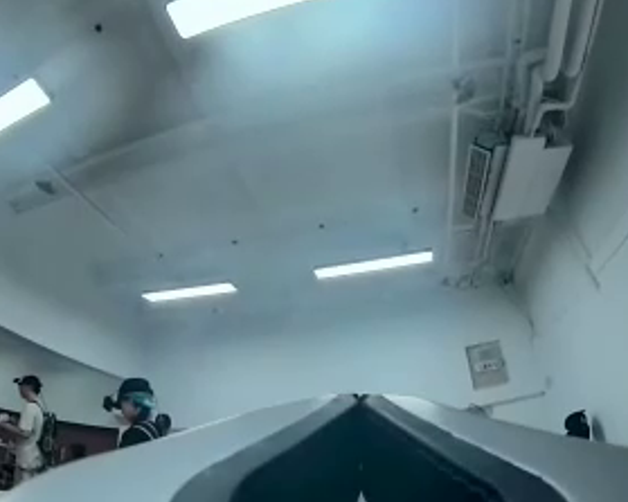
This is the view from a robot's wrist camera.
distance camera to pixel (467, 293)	4422 mm
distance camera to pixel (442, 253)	4194 mm
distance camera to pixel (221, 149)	2866 mm
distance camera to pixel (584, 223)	2348 mm
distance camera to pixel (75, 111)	2645 mm
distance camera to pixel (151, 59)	2310 mm
